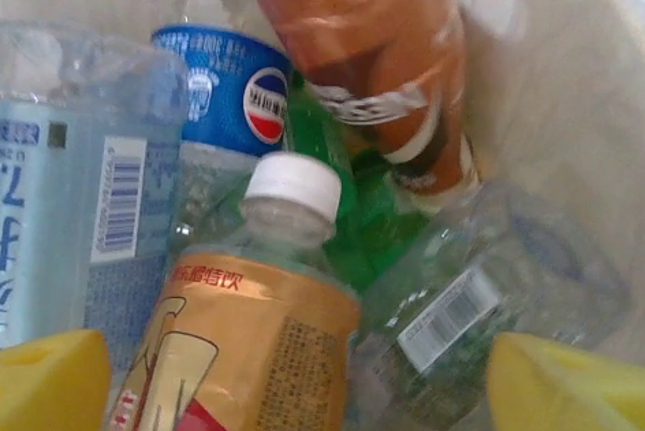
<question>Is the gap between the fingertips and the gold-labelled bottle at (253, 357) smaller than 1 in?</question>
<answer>no</answer>
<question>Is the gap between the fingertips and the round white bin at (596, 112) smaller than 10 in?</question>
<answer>yes</answer>
